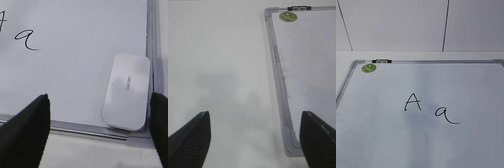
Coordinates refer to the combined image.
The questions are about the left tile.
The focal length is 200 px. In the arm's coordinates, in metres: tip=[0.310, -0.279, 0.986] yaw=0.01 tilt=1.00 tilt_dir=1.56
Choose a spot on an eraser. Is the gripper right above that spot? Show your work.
Eraser: at (128, 91)
Where the gripper would land: (93, 156)
Offset right in the picture ≈ 0.053 m
Offset up in the picture ≈ 0.085 m
Picture right, in the arm's axes = (cos(yaw), sin(yaw)) = (cos(0.01), sin(0.01)) = (1.000, 0.010)
Picture up, in the arm's axes = (-sin(yaw), cos(yaw)) = (-0.010, 1.000)
Move = offset right · picture right + offset up · picture up = 0.053 · (1.000, 0.010) + 0.085 · (-0.010, 1.000) = (0.052, 0.086) m
Target = tip + move = (0.310, -0.279) + (0.052, 0.086) = (0.362, -0.193) m
Length of the move = √(0.052² + 0.086²) = 0.100 m
Lined up (within 0.02 m)? 0.100 ≥ 0.02, so no
